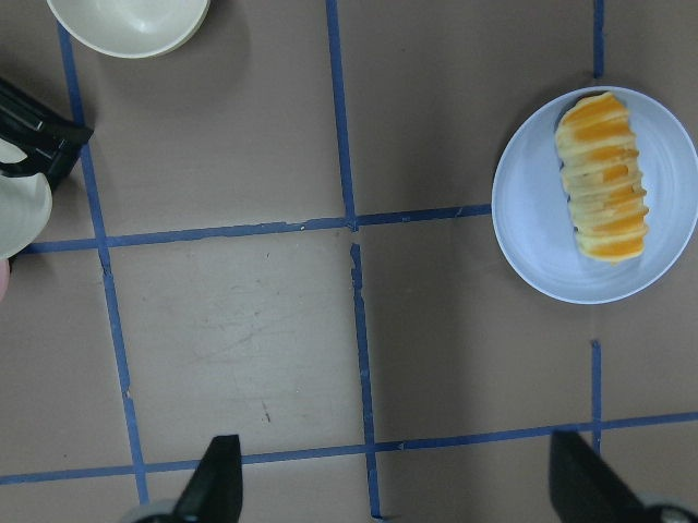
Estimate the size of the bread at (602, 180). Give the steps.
True span: about 15.1 cm
Edges: (587, 97), (617, 261)
Span in the image = sqrt((617 - 587)^2 + (261 - 97)^2) = 167 px
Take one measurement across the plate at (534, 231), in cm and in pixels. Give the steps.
True span: about 20.1 cm
Edges: (594, 87), (594, 303)
Span in the image = 303 - 87 = 216 px
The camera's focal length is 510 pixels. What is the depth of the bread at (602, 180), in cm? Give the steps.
Depth = focal length * true span / span in the image = 510 * 15.1 / 167 = 46.1 cm
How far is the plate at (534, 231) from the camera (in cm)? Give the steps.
Depth = focal length * true span / span in the image = 510 * 20.1 / 216 = 47.5 cm
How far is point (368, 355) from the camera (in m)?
0.51
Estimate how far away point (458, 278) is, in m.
0.50
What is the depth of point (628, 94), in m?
0.45
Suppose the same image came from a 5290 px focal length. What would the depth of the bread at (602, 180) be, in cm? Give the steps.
Depth = focal length * true span / span in the image = 5290 * 15.1 / 167 = 478.3 cm
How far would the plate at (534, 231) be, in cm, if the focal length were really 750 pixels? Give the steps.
Depth = focal length * true span / span in the image = 750 * 20.1 / 216 = 69.8 cm
